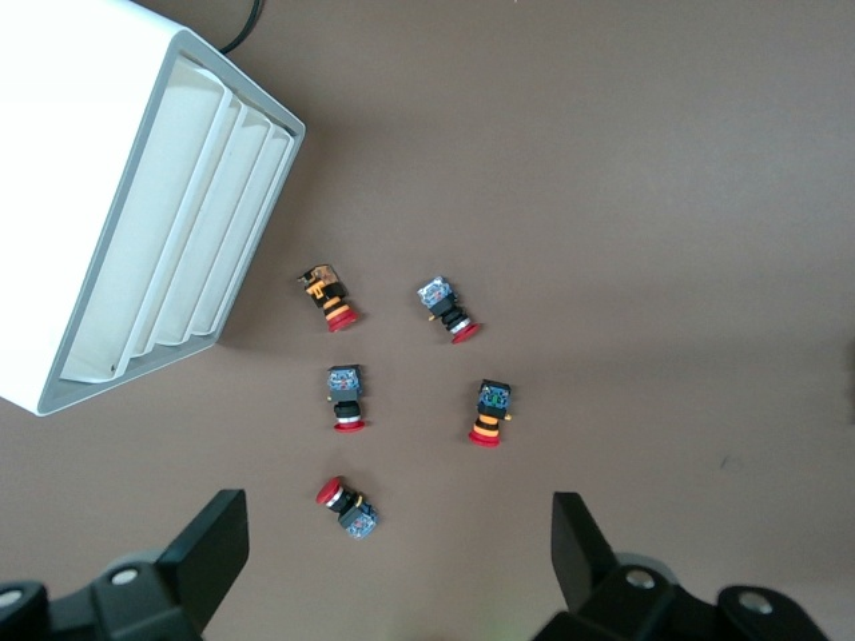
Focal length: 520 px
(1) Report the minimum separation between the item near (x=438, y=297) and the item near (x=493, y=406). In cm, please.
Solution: 6
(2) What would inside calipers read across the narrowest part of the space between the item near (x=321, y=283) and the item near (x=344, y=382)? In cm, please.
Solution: 4
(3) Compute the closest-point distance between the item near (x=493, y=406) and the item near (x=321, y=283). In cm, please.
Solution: 17
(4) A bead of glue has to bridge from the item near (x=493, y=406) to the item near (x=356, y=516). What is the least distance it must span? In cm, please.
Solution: 16
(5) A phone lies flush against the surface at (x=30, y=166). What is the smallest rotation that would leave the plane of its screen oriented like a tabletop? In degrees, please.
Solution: 3
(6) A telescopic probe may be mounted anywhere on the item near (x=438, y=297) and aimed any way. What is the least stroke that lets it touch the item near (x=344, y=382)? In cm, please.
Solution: 10
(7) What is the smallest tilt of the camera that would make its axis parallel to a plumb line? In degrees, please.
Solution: 9
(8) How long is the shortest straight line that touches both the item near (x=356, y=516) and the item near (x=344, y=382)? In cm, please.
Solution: 7
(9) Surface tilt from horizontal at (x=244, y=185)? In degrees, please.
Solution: 86
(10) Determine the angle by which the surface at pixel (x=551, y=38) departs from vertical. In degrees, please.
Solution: 90
